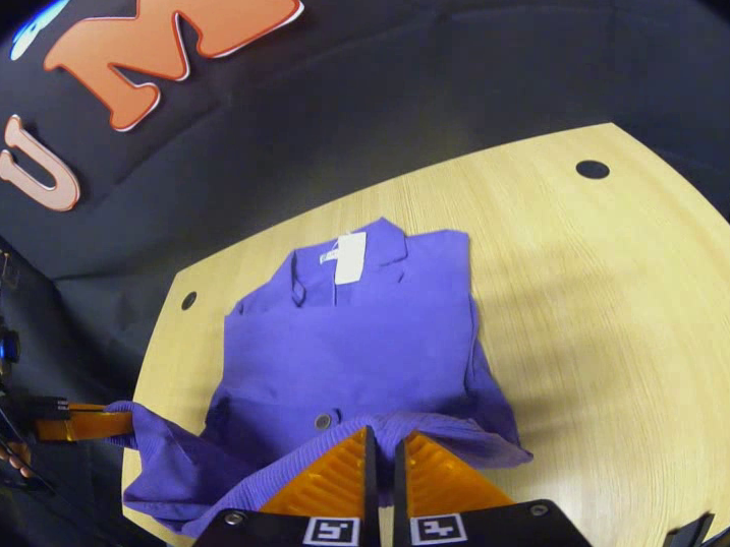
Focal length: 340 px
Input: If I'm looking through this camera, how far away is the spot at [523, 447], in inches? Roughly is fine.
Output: 9
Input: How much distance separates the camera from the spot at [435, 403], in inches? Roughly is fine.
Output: 11
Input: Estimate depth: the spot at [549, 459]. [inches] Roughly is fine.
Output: 8
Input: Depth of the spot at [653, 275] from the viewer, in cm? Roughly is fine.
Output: 26
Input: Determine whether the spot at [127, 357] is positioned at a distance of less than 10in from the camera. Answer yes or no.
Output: No
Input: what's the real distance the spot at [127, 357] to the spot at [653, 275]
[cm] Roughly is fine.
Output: 130
